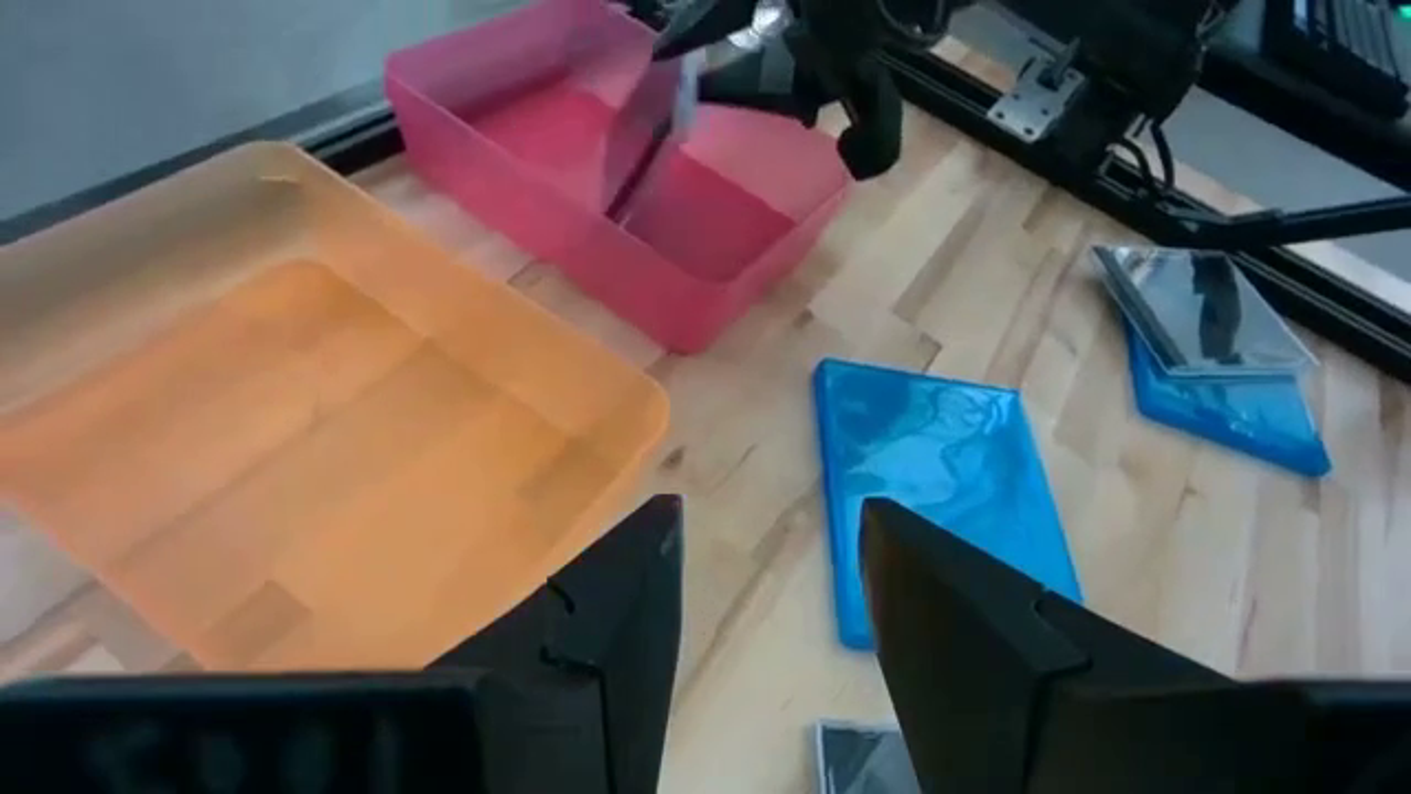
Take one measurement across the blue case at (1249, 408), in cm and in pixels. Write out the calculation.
Physical size ~ 15.2 cm
Edge pixels: (1129, 364), (1317, 433)
Size in pixels = sqrt((1317 - 1129)**2 + (433 - 364)**2) = 200 px
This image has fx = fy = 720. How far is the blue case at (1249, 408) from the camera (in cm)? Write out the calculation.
Depth = focal length * physical size / size in pixels = 720 * 15.2 / 200 = 54.7 cm
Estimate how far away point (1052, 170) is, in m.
0.722
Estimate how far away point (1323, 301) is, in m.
0.641
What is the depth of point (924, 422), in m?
0.464
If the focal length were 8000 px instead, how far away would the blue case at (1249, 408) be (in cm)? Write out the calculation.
Depth = focal length * physical size / size in pixels = 8000 * 15.2 / 200 = 608.0 cm
